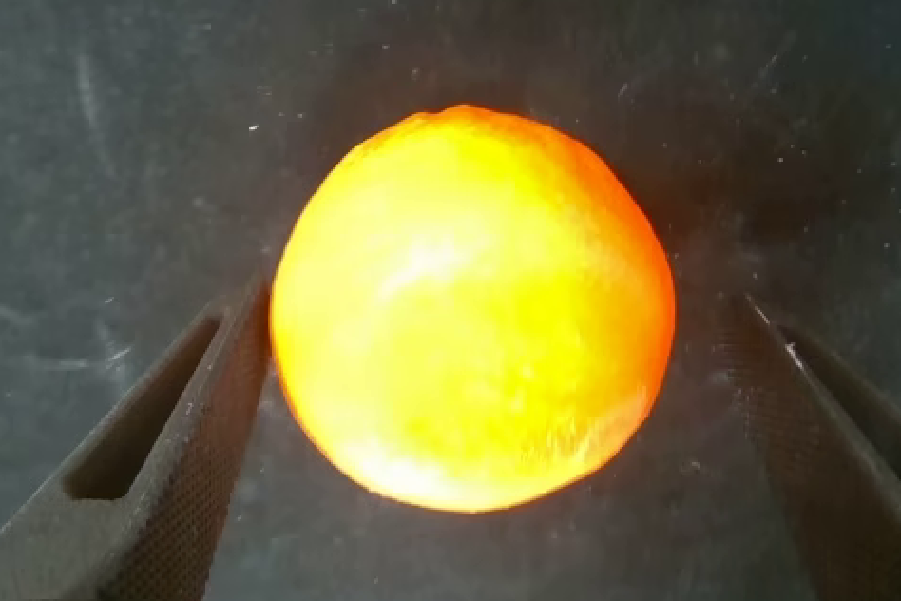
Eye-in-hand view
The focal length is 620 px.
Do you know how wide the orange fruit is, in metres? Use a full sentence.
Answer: The width across the orange fruit works out to 0.070 m.
